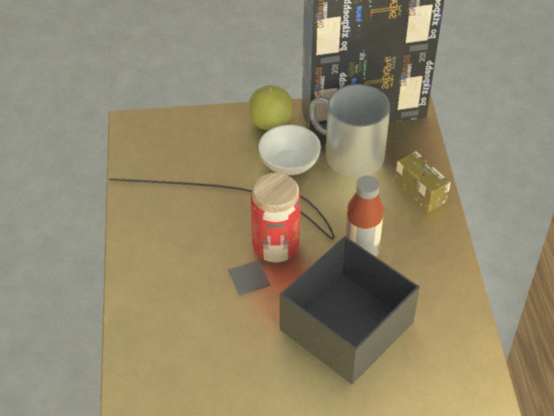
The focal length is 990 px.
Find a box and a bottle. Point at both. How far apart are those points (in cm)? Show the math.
Box: at (421, 181), depth: about 144.9 cm
Bottle: at (365, 215), depth: about 131.3 cm
Difference across the image: about 10.6 cm
Depth difference = 144.9 - 131.3 = 13.6 cm
Total distance = sqrt(difference across the image^2 + depth difference^2) = sqrt(10.6^2 + 13.6^2) = 17.2 cm
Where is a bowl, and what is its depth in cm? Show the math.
Position in the image: (289, 149)
Opposite edges: (259, 149), (319, 149)
Size in pixels = 319 - 259 = 60 px
Actual size: about 9.3 cm
Distance = focal length * actual size / size in pixels = 990 * 9.3 / 60 = 153.4 cm
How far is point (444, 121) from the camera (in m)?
2.910
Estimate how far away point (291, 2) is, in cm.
328.2
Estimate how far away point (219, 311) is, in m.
1.354
